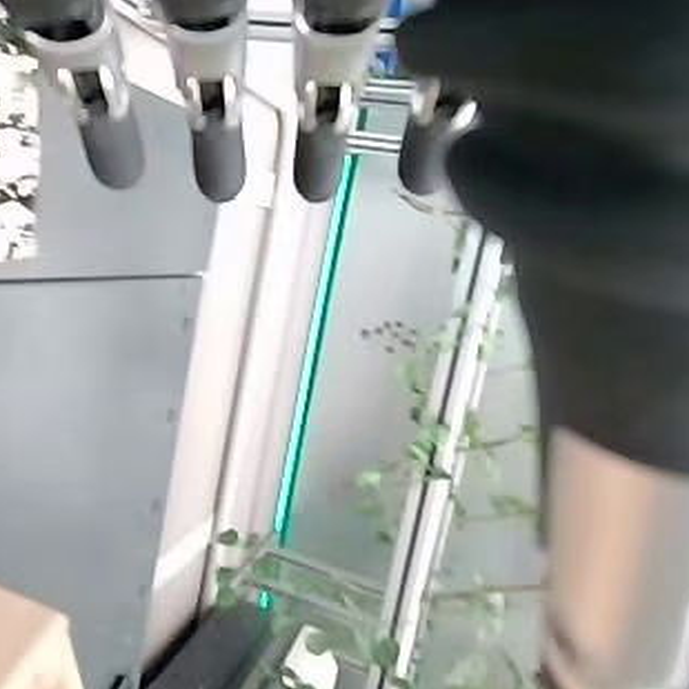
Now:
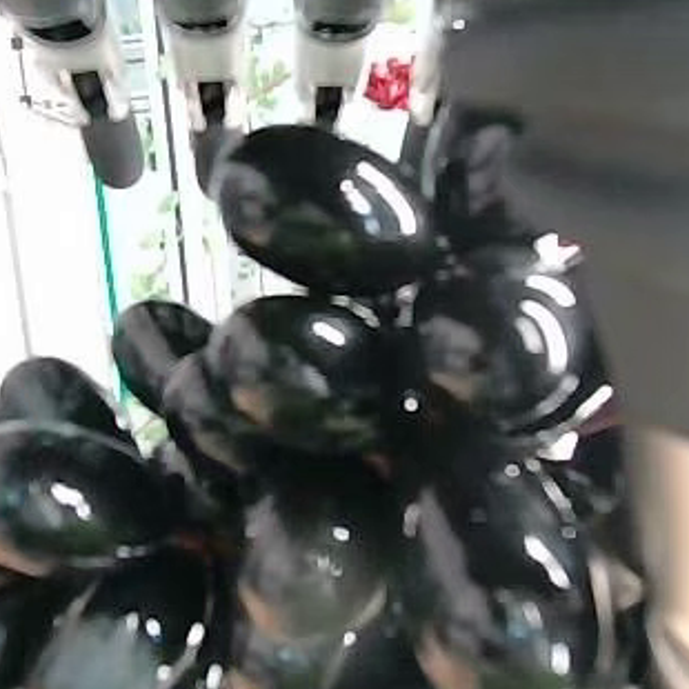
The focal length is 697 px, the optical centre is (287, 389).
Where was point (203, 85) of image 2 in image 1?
on the gripper
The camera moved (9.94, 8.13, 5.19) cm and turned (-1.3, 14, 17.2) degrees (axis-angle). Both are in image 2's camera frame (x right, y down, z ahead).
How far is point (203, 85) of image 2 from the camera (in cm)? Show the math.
Match in image 1: it moves with the camera, so can't triangulate
Depth by eye ≈ 15.9 cm
